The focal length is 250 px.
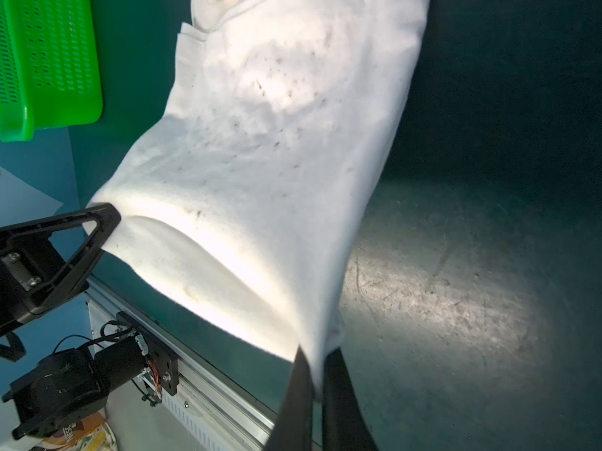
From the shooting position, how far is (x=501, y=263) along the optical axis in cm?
14.4

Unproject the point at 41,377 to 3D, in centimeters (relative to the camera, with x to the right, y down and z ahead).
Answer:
(-33.8, 18.4, 34.7)

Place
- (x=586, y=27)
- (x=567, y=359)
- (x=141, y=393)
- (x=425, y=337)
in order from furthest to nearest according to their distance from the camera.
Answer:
(x=141, y=393)
(x=425, y=337)
(x=567, y=359)
(x=586, y=27)

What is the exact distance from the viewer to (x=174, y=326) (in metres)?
0.383

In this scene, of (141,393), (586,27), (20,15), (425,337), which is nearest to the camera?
(586,27)

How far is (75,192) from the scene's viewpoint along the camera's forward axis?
563 millimetres

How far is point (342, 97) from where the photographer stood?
0.147 m

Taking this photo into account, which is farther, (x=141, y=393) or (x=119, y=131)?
(x=141, y=393)

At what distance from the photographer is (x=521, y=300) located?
0.142m

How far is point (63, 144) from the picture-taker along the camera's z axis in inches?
20.99

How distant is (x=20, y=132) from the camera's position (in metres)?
0.364

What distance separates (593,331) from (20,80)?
1.941 ft

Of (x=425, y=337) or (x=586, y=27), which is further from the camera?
(x=425, y=337)

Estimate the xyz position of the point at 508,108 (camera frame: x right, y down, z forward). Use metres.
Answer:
(0.111, -0.059, 0.129)

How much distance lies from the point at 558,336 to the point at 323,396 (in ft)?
0.485

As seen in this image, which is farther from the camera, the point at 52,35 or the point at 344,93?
the point at 52,35

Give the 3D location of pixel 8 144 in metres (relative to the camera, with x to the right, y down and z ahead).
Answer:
(-0.554, -0.144, 0.485)

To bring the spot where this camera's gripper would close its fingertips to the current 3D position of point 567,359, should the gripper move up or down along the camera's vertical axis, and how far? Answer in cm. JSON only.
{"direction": "down", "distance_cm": 2.2}

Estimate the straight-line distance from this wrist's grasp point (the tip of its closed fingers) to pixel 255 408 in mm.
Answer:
263

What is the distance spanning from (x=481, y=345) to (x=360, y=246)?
0.306ft

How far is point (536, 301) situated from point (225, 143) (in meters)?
0.207

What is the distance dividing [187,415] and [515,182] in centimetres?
48.7

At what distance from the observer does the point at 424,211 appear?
0.531ft

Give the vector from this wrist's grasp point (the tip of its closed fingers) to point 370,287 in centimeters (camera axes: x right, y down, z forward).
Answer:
(5.1, -0.2, 9.6)

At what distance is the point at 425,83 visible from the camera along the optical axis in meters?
0.148

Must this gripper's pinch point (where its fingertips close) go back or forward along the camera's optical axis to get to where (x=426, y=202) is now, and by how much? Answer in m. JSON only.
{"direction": "forward", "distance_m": 0.064}

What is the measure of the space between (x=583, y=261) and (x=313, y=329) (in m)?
0.146
